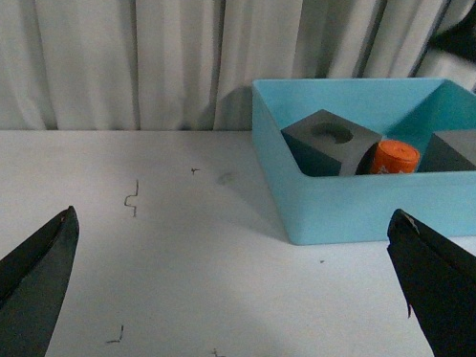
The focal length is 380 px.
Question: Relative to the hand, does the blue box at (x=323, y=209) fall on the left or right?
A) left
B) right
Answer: B)

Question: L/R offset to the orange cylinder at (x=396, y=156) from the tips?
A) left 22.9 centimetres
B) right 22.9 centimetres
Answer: B)

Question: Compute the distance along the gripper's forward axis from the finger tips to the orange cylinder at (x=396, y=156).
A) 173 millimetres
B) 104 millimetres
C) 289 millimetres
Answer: C)

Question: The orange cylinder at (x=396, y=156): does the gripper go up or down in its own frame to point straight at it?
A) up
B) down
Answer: B)

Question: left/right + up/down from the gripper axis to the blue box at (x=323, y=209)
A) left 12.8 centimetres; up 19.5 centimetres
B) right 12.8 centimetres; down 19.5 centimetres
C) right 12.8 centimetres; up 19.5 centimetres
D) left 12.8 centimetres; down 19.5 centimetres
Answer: B)

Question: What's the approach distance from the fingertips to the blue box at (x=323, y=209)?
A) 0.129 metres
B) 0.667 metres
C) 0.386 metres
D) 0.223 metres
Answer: D)

